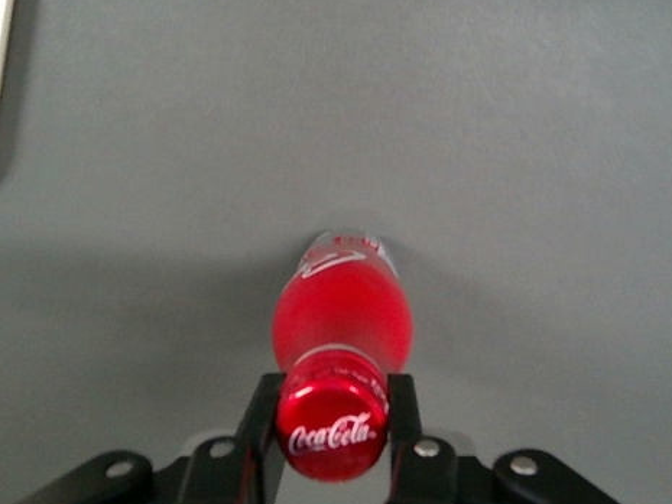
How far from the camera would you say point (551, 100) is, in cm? 31.1 centimeters
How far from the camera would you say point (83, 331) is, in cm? 34.5 centimeters
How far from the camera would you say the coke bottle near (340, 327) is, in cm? 16.7 centimeters
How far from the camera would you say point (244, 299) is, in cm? 33.8 centimeters
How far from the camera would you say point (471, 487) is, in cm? 10.3 centimeters
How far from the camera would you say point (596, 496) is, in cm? 9.4 centimeters
